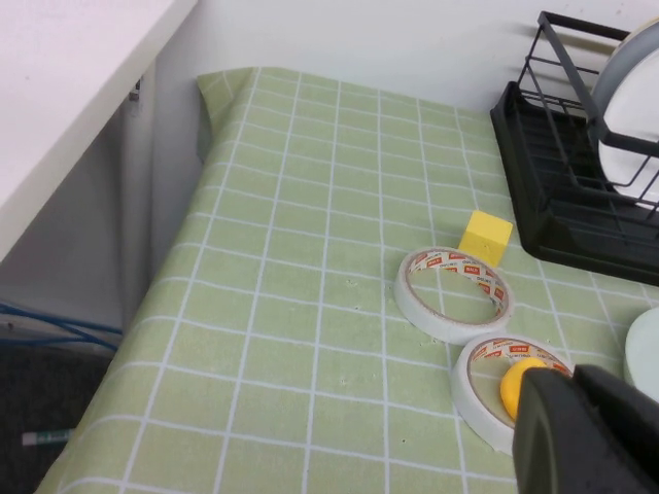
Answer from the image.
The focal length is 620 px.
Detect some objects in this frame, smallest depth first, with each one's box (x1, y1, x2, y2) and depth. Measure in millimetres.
white tape roll: [451, 332, 573, 455]; 411 mm
white tape roll: [393, 247, 514, 345]; 466 mm
white plate: [624, 308, 659, 401]; 509 mm
yellow block: [458, 210, 513, 267]; 521 mm
white plate: [599, 49, 659, 202]; 604 mm
black dish rack: [491, 12, 659, 285]; 607 mm

